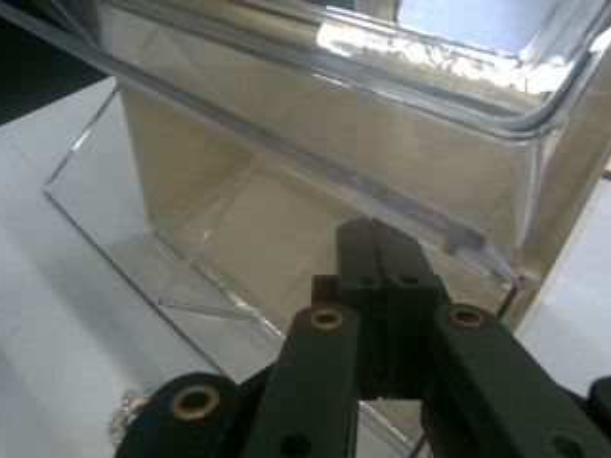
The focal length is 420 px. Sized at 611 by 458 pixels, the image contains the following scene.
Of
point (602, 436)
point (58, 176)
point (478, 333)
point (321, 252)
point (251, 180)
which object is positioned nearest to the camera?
point (602, 436)

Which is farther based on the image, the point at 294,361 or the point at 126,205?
the point at 126,205

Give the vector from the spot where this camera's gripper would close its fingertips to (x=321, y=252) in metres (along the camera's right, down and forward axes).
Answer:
(-0.004, 0.011, 0.187)

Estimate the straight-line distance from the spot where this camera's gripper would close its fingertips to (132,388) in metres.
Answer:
0.20

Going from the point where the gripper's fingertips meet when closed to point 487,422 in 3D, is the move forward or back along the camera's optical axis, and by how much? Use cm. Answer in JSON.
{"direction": "back", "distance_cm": 6.0}

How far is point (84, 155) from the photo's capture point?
1.394 ft

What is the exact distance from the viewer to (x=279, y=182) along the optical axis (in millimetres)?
356

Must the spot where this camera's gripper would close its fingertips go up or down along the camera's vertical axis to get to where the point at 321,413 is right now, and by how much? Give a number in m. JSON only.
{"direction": "down", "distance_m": 0.017}

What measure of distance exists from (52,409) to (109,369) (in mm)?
35

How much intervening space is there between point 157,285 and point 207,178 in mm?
99

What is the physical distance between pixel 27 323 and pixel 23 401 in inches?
2.29

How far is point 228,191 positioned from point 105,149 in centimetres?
15.9

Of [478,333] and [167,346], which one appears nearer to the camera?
[478,333]

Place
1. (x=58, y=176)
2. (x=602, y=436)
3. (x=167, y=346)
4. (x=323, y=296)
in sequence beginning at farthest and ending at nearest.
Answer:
(x=58, y=176) → (x=167, y=346) → (x=323, y=296) → (x=602, y=436)

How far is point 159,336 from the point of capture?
10.75 inches

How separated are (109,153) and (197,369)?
264 mm

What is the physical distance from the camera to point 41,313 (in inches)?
11.72

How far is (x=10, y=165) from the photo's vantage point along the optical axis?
42.9 cm

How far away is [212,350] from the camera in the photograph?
0.26 m

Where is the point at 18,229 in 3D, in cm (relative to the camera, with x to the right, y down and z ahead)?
(-23.8, 0.1, 36.0)

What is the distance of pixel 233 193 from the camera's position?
35.4 centimetres

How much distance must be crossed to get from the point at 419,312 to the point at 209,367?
20.1 centimetres

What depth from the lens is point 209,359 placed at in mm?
255

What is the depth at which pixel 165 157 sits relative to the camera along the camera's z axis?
313 mm

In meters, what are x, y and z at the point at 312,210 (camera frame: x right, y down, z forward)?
(0.006, -0.014, 0.328)

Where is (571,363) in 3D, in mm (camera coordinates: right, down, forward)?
(151, 76, 224)

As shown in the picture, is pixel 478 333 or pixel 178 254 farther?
pixel 178 254
